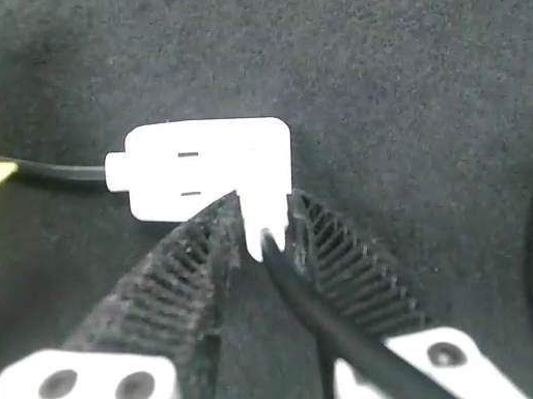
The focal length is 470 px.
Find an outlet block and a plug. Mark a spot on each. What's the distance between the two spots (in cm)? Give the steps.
Outlet block: at (206, 166), depth ≈ 13.9 cm
Plug: at (261, 226), depth ≈ 12.9 cm
Difference across the image ≈ 2.3 cm
Depth difference = 13.9 − 12.9 = 1.0 cm
Distance = √(difference across the image² + depth difference²) = √(2.3² + 1.0²) = 2.5 cm
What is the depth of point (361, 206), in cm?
16.4
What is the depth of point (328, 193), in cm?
16.2
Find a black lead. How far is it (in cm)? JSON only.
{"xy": [57, 173], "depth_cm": 15.1}
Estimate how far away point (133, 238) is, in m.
0.15
